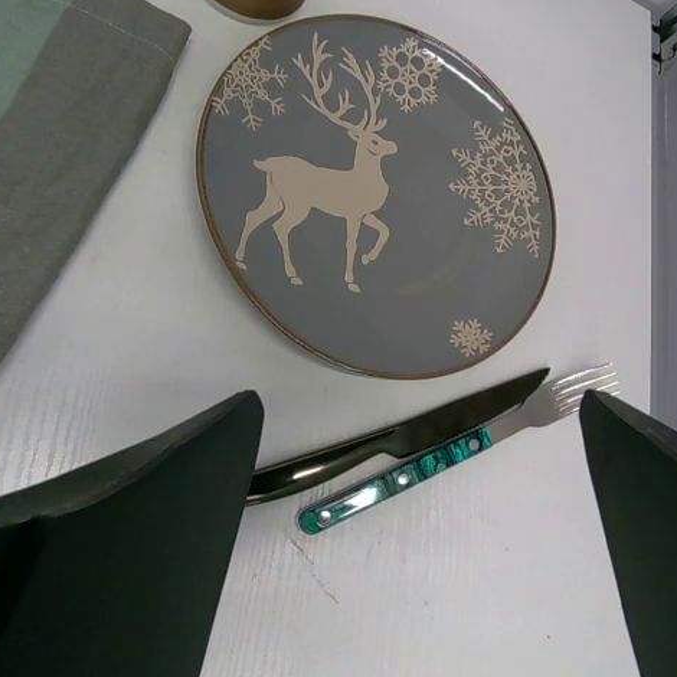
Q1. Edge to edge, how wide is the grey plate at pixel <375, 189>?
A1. ~21.3 centimetres

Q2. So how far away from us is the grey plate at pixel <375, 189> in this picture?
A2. ~32.5 centimetres

